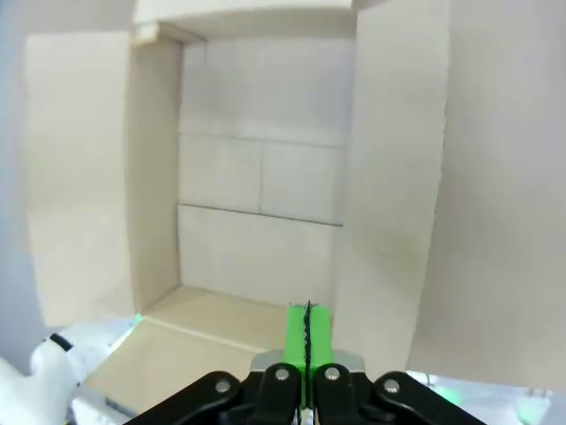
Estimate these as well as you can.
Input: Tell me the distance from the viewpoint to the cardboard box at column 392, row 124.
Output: about 304 mm
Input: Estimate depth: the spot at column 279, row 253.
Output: about 499 mm
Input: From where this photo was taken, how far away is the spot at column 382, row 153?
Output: about 314 mm
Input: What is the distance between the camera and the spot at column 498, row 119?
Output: about 361 mm
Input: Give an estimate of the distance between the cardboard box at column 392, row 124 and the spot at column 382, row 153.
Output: about 26 mm
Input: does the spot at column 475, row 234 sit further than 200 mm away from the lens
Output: yes
